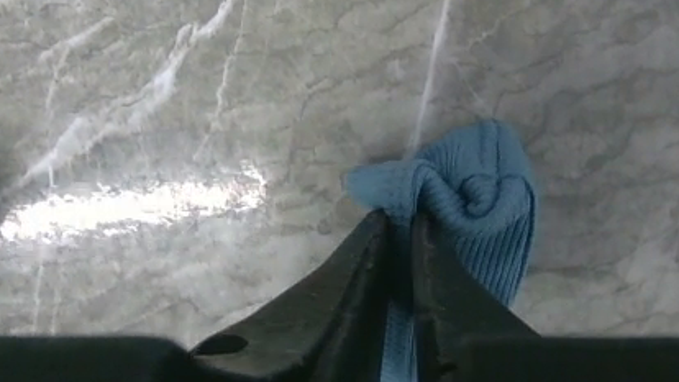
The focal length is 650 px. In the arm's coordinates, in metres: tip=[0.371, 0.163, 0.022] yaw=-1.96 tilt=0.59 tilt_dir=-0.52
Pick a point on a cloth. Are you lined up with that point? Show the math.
Cloth: at (469, 177)
Spot straight below the gripper: (399, 229)
Error right in the picture ≈ 0.017 m
Error up in the picture ≈ 0.011 m
Picture right, in the arm's axes = (cos(yaw), sin(yaw)) = (cos(-1.96), sin(-1.96)) = (-0.379, -0.925)
Picture up, in the arm's axes = (-sin(yaw), cos(yaw)) = (0.925, -0.379)
Move = error right · picture right + error up · picture up = 0.017 · (-0.379, -0.925) + 0.011 · (0.925, -0.379) = (0.004, -0.020) m
Goal = tip + move = (0.371, 0.163) + (0.004, -0.020) = (0.375, 0.143) m
Distance to move = √(0.004² + (-0.020)²) = 0.02040 m
Lined up (within 0.02 m)? 0.02040 ≥ 0.02, so no
